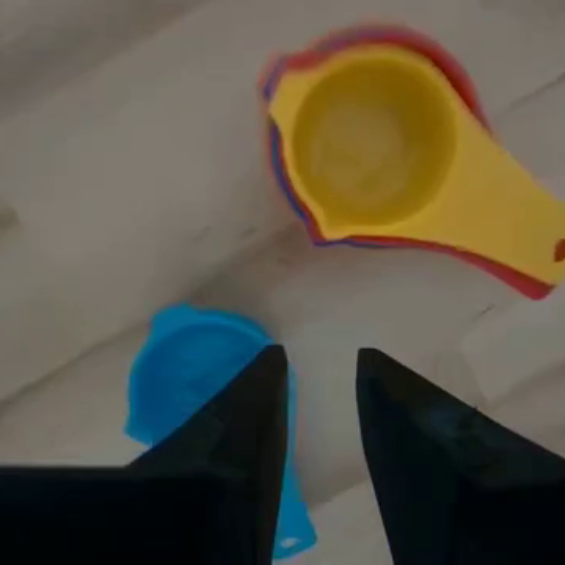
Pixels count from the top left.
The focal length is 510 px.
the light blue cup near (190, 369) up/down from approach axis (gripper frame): down by 6.0 centimeters
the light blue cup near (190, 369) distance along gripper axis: 11.1 centimeters
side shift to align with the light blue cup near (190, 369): left by 5.4 centimeters
